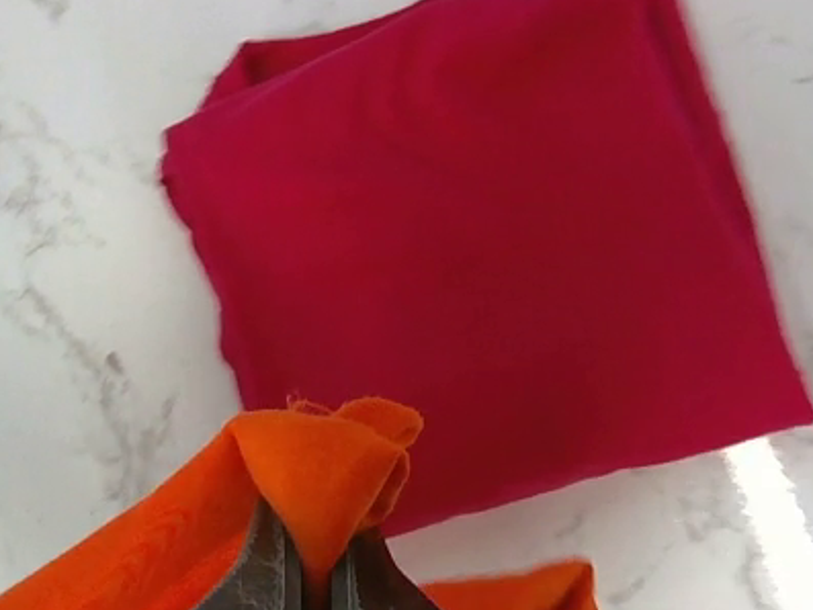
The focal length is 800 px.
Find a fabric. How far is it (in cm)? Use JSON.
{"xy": [461, 207], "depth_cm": 31.2}
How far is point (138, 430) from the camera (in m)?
0.413
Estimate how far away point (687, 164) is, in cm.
27.6
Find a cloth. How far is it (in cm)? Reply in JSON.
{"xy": [328, 469], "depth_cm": 12.6}
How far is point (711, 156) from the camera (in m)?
0.283
